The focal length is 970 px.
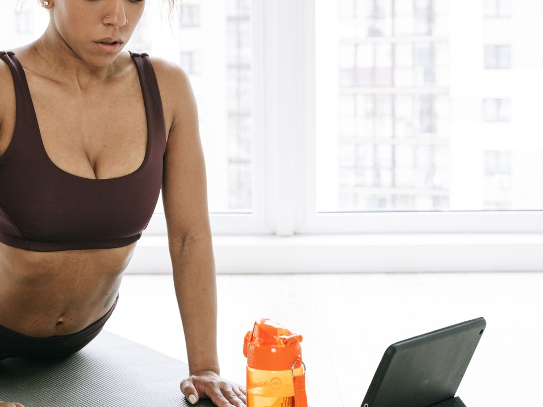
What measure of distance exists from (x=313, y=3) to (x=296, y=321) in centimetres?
129

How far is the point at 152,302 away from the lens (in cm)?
269

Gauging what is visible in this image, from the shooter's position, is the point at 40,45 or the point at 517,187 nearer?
the point at 40,45

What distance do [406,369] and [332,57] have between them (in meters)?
2.07

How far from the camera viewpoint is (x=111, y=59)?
5.28 feet

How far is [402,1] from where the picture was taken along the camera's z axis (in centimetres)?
336

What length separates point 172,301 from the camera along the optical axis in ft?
8.87

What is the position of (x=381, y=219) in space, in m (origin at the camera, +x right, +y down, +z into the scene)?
(0.38, 0.05, 3.36)

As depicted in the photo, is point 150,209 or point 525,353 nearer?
point 150,209

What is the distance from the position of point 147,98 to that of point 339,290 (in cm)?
130

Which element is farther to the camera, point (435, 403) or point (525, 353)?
point (525, 353)

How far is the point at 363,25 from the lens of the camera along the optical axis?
337 centimetres

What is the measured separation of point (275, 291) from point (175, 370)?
950mm

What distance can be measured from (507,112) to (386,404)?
2118mm

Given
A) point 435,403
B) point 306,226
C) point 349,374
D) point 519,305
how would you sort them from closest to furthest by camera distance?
point 435,403 → point 349,374 → point 519,305 → point 306,226

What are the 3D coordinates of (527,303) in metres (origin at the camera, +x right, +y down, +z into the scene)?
(0.69, 0.27, 2.68)

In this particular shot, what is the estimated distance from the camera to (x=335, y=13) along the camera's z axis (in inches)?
132

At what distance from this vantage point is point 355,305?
104 inches

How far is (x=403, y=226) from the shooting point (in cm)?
337

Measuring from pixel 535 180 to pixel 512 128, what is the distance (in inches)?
7.8

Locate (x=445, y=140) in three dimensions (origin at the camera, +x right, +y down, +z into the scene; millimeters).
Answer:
(603, -221, 3409)

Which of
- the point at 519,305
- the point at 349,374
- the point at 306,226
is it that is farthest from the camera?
the point at 306,226

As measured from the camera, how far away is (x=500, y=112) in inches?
133
